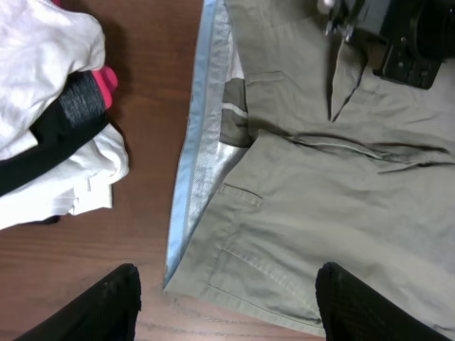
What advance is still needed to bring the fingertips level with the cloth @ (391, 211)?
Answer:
25.5 cm forward.
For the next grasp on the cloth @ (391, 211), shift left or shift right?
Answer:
Right, no doubt.
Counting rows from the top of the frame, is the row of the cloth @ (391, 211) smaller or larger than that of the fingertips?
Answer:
The row number is smaller for the cloth @ (391, 211).
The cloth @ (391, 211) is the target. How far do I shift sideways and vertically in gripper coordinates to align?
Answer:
Move 20.3 cm right and 14.5 cm down.
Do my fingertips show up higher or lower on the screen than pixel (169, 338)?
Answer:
The fingertips are higher in the photo.
